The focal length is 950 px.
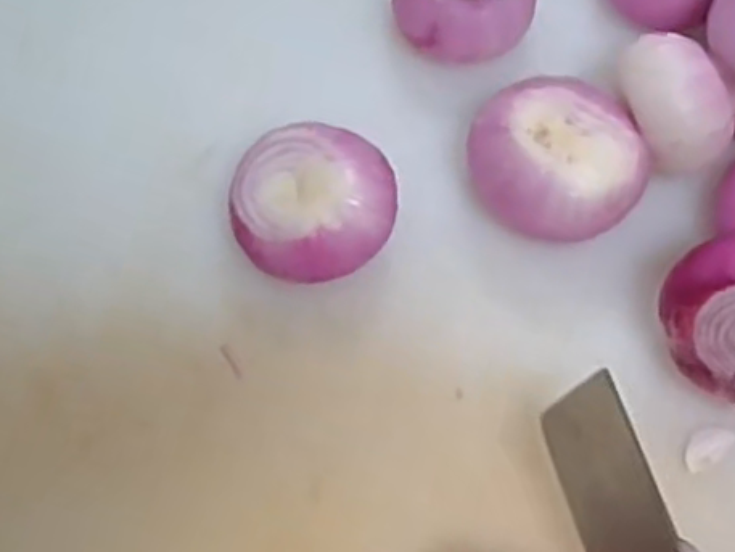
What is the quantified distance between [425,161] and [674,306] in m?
0.169

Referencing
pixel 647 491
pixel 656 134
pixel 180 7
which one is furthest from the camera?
pixel 180 7

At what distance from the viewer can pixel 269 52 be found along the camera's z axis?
620 millimetres

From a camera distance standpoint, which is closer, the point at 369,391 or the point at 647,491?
the point at 647,491

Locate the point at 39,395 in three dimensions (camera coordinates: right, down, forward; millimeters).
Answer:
(-181, 65, 524)

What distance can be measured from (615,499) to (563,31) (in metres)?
0.347

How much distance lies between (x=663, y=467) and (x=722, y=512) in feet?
0.121

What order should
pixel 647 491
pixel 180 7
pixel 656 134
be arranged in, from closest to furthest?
pixel 647 491 → pixel 656 134 → pixel 180 7

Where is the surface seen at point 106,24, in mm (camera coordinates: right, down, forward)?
(-175, -168, 620)

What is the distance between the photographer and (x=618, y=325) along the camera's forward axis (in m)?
0.547

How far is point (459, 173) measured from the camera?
0.580 meters

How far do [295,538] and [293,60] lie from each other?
299 mm

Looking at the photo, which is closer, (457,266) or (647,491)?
(647,491)

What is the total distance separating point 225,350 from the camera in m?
0.540

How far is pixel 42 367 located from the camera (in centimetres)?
53.1

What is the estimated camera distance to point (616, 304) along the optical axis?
21.69 inches

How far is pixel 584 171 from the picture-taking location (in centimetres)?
53.1

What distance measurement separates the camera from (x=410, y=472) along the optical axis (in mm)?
522

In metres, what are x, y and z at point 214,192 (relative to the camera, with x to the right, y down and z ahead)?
(-0.094, -0.051, 0.576)

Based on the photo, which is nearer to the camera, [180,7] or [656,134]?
[656,134]

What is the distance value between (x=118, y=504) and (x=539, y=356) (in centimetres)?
24.1

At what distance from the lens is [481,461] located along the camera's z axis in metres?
0.522

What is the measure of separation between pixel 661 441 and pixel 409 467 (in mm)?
135
